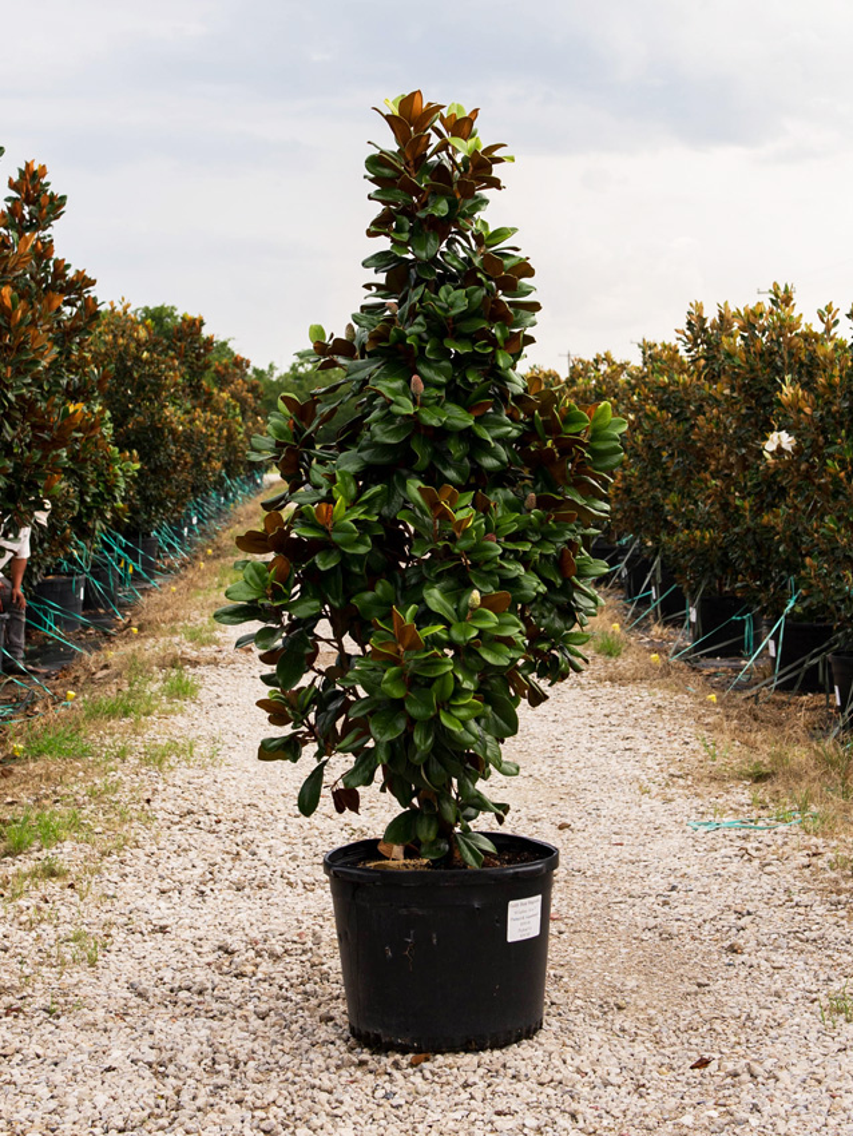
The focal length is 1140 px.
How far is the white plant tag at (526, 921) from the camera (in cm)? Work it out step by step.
Opposite edges: (524, 898), (524, 940)
Physical span ≈ 11.3 cm
Span in the image = 940 - 898 = 42 px
Depth = focal length * physical span / span in the image = 1140 * 11.3 / 42 = 306.7 cm
